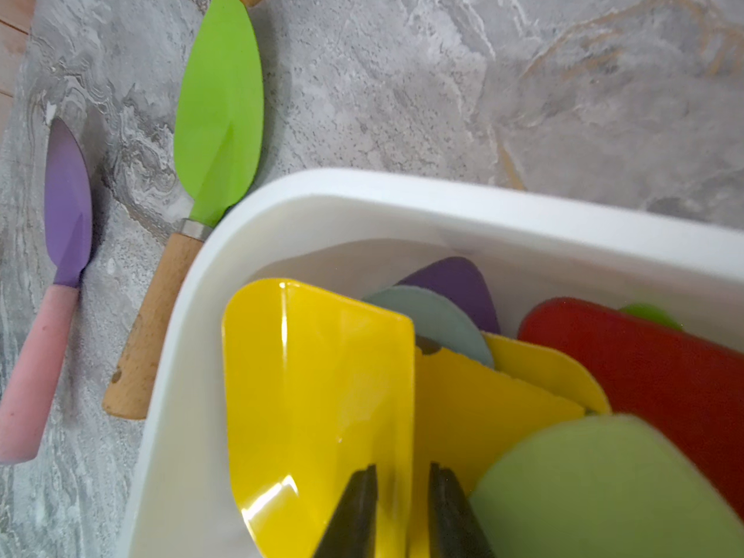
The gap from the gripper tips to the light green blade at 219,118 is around 186 millimetres.
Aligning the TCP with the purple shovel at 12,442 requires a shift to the left.
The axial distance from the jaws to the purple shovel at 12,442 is 99 millimetres.
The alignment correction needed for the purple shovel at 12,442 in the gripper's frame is 232 millimetres to the left and 102 millimetres down.
